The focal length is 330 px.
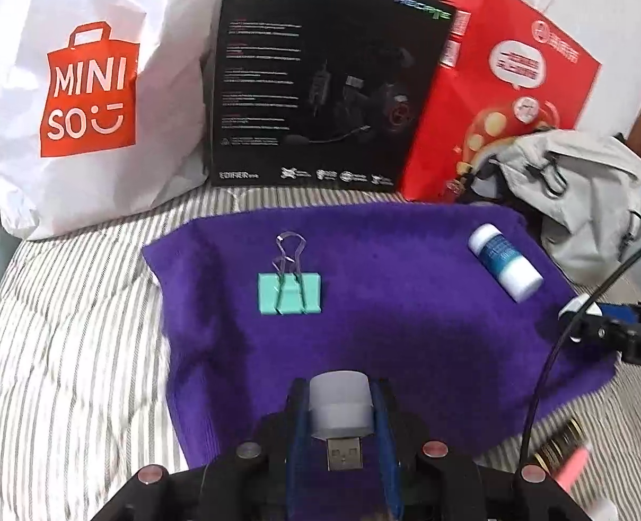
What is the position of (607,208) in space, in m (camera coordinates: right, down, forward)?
(0.309, -0.072, 0.250)

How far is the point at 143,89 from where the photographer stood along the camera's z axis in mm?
187

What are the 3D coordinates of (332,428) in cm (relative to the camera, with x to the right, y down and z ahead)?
(0.3, 5.4, 9.5)

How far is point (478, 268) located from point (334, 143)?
0.190m

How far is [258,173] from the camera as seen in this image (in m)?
0.327

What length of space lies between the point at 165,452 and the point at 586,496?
301mm

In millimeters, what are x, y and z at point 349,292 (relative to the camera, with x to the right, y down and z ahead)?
(21, 24, 243)

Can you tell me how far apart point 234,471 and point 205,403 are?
0.085 metres

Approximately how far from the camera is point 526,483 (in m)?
0.049

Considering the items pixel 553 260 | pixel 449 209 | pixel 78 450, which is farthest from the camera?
pixel 553 260

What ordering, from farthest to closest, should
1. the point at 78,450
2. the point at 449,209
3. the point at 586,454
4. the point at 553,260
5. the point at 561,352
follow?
1. the point at 553,260
2. the point at 449,209
3. the point at 561,352
4. the point at 586,454
5. the point at 78,450

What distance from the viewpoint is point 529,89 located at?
0.869ft

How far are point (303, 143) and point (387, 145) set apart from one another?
0.089 meters

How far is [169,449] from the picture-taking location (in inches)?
5.77

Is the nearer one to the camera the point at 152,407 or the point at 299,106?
the point at 152,407

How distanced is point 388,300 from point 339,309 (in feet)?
0.136

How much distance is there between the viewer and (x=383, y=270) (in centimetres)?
26.7

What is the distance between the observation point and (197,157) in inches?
11.70

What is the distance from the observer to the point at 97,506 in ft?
0.358

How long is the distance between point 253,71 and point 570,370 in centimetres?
38.6

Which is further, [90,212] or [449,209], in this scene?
[449,209]

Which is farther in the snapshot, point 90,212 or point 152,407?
point 90,212

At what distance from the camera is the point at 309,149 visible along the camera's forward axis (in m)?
0.318
